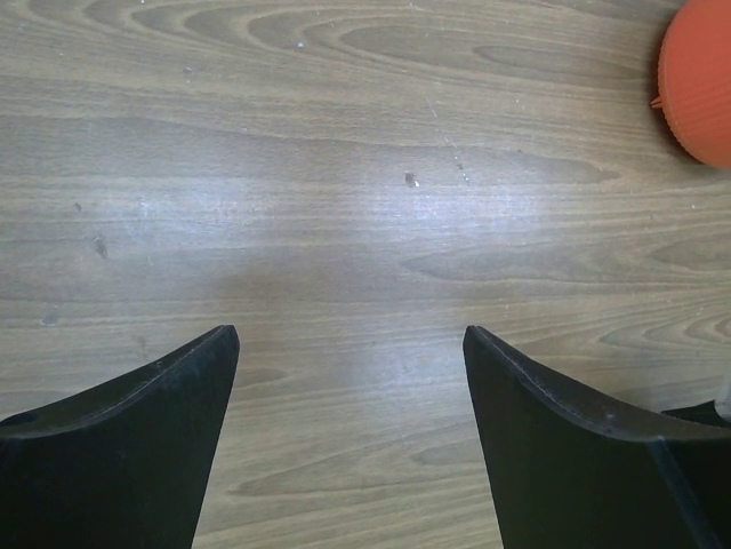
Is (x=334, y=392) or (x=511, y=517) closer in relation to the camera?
(x=511, y=517)

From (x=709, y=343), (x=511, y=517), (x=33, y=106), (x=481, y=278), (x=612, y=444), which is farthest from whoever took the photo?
(x=709, y=343)

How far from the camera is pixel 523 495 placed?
9.6cm

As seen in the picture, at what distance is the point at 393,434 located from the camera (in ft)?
1.011

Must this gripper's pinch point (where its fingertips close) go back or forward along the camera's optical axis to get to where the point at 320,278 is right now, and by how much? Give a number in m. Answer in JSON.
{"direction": "forward", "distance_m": 0.139}

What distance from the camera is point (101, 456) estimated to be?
7.6 centimetres

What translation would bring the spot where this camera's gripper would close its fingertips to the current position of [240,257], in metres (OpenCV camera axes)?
(-0.072, -0.032, 0.125)

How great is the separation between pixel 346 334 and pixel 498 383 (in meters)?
0.189

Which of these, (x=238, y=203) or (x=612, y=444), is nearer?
(x=612, y=444)

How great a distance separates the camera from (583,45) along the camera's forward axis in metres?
0.336

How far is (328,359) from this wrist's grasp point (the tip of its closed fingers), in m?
0.149

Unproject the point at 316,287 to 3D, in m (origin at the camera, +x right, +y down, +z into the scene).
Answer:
(-0.033, 0.005, 0.288)

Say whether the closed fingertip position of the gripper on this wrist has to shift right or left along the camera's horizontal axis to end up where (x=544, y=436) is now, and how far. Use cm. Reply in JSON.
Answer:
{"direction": "right", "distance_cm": 4.0}

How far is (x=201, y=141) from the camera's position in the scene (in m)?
0.264

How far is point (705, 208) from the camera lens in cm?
37.9

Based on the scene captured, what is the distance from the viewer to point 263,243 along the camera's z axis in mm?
277

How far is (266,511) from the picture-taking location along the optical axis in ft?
0.939

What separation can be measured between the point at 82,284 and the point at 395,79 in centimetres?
22.9

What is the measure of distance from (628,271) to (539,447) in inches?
12.89

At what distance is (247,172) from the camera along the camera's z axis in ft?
0.894

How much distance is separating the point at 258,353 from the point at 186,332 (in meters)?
0.045

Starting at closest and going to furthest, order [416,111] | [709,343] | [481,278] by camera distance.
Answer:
[416,111], [481,278], [709,343]

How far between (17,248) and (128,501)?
0.728ft

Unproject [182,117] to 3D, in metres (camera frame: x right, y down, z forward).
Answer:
(-0.109, -0.095, 0.260)

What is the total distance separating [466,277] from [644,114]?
20.4cm

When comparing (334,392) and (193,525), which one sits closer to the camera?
(193,525)

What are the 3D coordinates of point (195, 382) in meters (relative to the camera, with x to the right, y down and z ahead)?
(-0.045, 0.027, 0.116)
